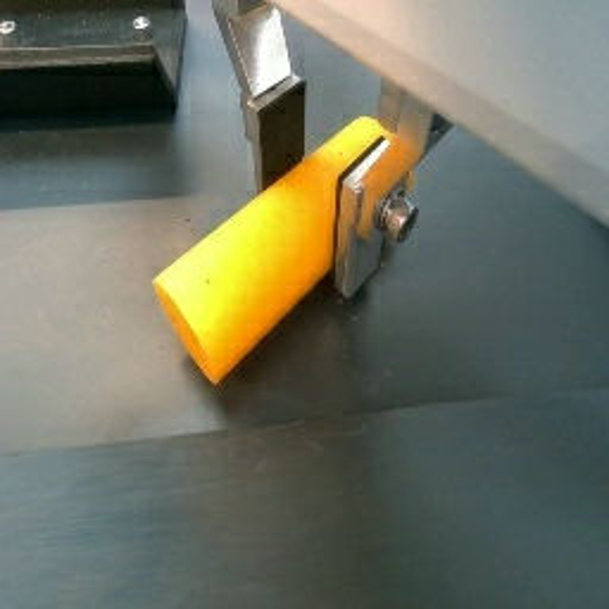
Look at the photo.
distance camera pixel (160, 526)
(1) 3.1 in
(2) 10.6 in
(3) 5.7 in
(1) 3.1 in
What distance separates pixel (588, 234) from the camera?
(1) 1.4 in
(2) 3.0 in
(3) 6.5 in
(3) 6.5 in
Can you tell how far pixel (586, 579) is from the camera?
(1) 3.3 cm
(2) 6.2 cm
(2) 6.2 cm
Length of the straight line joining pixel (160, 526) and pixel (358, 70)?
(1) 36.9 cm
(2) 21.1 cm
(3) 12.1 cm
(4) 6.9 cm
(2) 21.1 cm
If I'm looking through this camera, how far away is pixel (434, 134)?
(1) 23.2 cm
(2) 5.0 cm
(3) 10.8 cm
(3) 10.8 cm
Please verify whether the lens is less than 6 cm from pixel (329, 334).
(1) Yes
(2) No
(2) No
